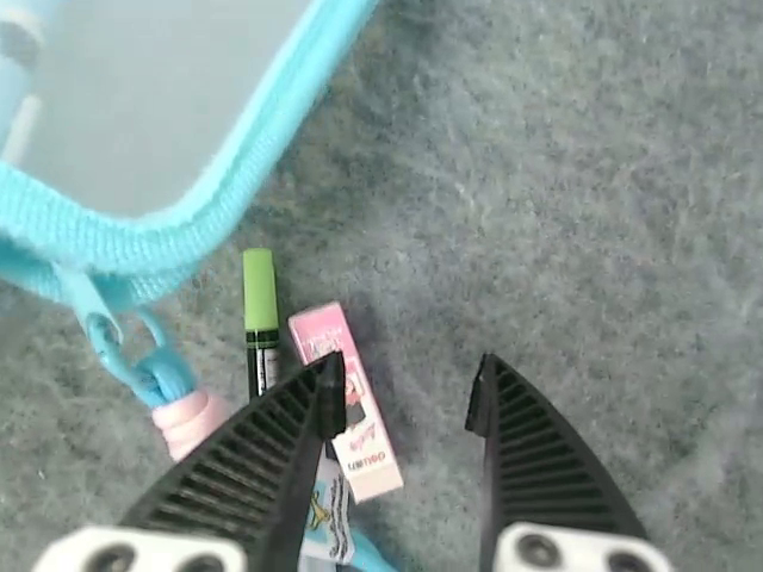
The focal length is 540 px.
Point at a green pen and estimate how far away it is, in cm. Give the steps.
Location: (260, 306)
Opposite edges: (244, 323), (278, 322)
Span in the image = √((278 − 244)² + (323 − 322)²) = 34 px
Physical span ≈ 1.0 cm
Distance from the camera = focal length × physical span / span in the image = 540 × 1.0 / 34 = 15.9 cm
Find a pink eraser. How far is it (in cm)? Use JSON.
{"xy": [318, 328], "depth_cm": 16.0}
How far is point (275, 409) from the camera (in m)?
0.108
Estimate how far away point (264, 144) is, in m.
0.114
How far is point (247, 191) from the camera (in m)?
0.111
